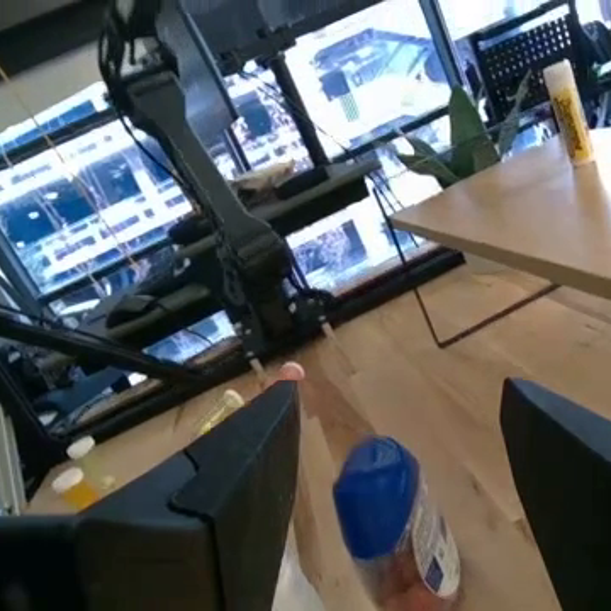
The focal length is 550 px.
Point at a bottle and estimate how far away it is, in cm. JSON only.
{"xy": [392, 526], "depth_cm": 25.6}
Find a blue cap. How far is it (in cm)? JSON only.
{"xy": [374, 493], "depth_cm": 26.1}
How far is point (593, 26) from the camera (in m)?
2.307
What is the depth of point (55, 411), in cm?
74.6
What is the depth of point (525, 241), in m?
0.304
